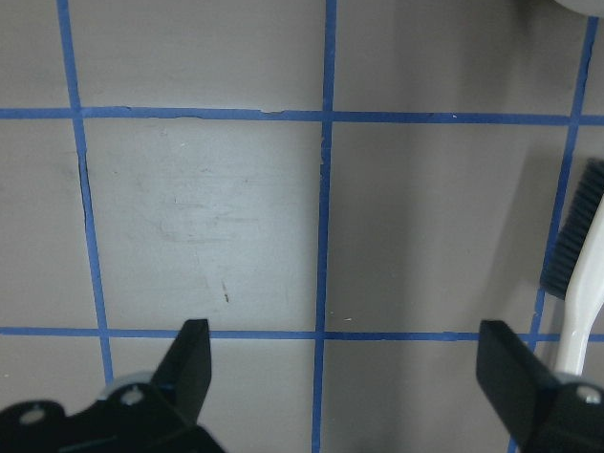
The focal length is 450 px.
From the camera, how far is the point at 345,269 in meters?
0.47

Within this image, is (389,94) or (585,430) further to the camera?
(389,94)

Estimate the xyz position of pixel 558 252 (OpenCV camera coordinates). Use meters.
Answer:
(0.266, 0.027, 0.458)

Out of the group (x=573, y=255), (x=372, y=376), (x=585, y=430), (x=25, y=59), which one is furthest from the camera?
(x=372, y=376)

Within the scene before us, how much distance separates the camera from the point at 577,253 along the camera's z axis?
0.45 metres

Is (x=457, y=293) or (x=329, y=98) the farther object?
(x=457, y=293)

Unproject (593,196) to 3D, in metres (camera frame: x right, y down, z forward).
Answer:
(0.290, -0.030, 0.437)

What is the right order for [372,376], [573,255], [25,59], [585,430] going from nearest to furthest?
[585,430], [25,59], [573,255], [372,376]

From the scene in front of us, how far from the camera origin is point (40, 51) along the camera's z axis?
1.357 feet

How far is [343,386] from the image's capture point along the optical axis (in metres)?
0.51

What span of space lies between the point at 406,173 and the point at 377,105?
0.07m

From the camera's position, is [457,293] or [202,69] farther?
[457,293]

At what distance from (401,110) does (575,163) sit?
18.4cm

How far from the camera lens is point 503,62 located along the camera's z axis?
0.41 m

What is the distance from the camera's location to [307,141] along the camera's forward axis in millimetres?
435

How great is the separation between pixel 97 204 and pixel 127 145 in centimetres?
7.0

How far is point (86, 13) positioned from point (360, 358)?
44.0 centimetres

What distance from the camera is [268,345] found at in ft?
1.64

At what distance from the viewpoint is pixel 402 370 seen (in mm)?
507

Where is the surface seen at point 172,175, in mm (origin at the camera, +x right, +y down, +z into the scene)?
(-128, -51, 446)

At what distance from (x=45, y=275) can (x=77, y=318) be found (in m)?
0.06

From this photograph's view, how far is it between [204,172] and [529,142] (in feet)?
1.06

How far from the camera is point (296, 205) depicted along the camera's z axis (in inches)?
17.85
